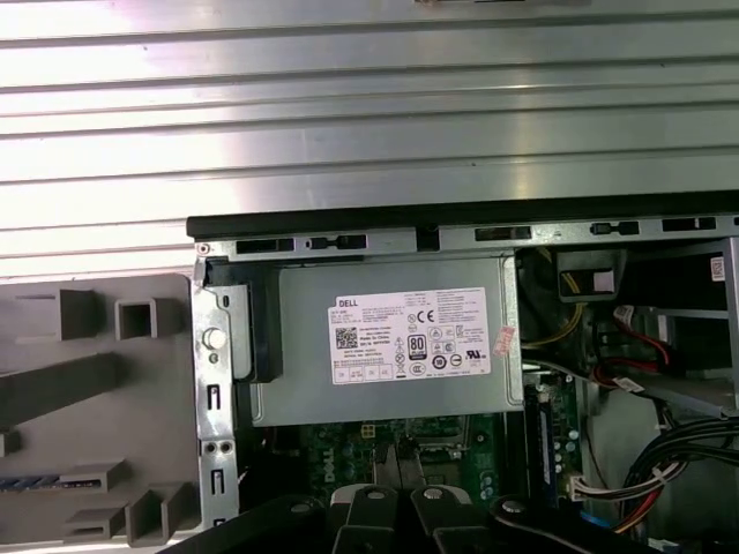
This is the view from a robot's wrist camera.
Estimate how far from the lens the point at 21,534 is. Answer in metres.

0.361 metres.

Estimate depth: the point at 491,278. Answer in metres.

0.224 metres.

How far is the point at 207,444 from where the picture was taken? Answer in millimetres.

205 millimetres.

